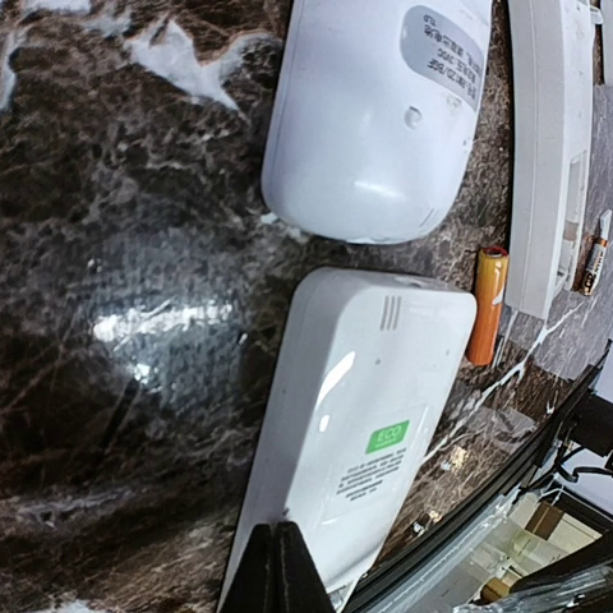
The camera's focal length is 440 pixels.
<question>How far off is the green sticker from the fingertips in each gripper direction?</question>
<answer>Move 2.7 centimeters to the right, 1.7 centimeters up and 1.7 centimeters forward.</answer>
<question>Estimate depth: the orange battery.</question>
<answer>Its depth is about 12.7 centimeters.</answer>
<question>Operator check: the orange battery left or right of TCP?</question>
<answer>Going by the photo, right.</answer>
